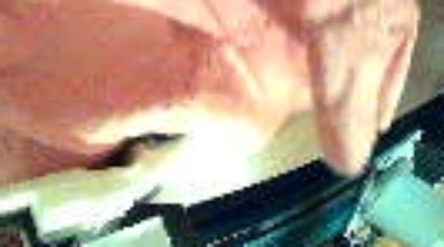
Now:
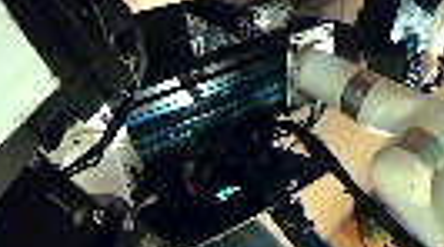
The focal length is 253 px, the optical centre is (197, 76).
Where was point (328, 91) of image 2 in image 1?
[408, 233]
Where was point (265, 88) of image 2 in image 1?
[327, 226]
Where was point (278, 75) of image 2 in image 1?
[349, 204]
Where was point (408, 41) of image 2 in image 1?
out of view
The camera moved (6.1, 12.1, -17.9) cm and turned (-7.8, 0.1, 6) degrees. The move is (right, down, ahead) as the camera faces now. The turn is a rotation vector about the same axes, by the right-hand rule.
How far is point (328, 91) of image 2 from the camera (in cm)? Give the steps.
Match in image 1: (408, 233)
Lens distortion: too large to triangulate
Depth: about 42.6 cm
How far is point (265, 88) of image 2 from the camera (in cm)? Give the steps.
Match in image 1: (327, 226)
Lens distortion: too large to triangulate
Depth: about 49.2 cm
